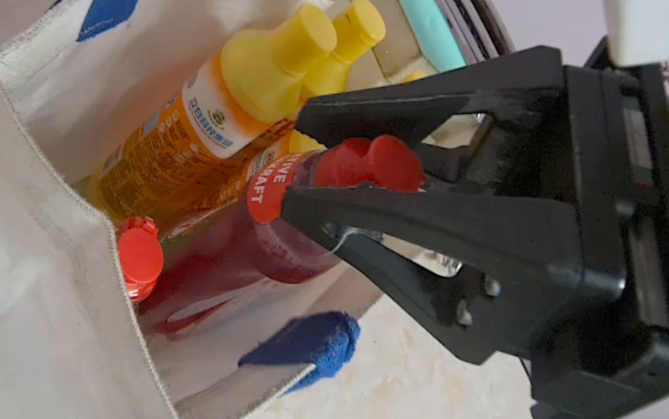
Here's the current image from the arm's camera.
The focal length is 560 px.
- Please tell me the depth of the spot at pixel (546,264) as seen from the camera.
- The distance between the lens and the spot at pixel (546,264) is 15.9 cm.
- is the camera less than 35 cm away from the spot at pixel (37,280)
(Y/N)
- Y
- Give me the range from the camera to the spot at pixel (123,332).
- The spot at pixel (123,332) is at a depth of 16.9 cm.
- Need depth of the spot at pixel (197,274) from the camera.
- The camera sees the spot at pixel (197,274) at a depth of 25.1 cm.
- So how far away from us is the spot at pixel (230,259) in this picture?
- The camera sees the spot at pixel (230,259) at a depth of 23.4 cm.
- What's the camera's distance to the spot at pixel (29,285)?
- From the viewpoint of this photo, the spot at pixel (29,285) is 19.2 cm away.
